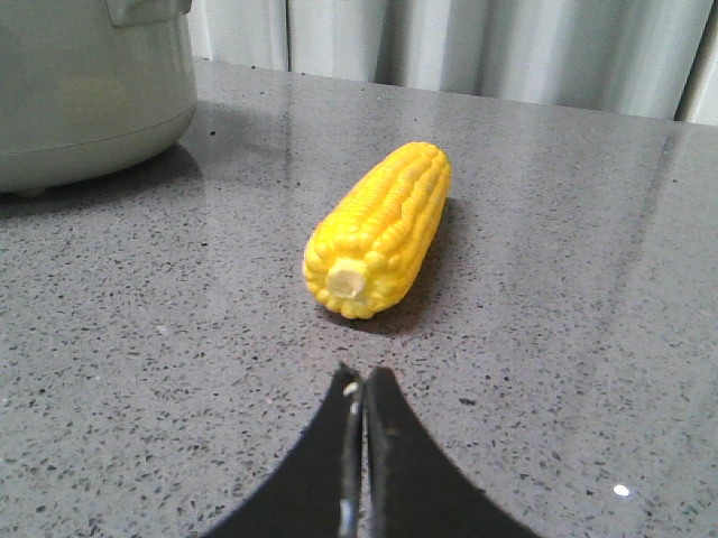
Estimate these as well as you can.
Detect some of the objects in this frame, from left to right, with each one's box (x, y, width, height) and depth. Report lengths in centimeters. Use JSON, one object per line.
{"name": "gray rice cooker", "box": [0, 0, 196, 194], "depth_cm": 30.4}
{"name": "yellow corn cob", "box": [303, 142, 148, 176], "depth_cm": 21.9}

